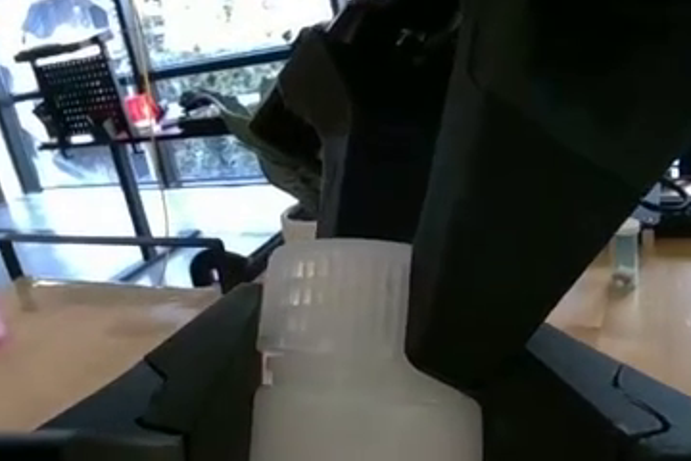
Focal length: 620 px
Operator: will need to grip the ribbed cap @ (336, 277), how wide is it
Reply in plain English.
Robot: 0.020 m, roughly.
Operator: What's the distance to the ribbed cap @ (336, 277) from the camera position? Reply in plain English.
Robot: The depth is 0.085 m.
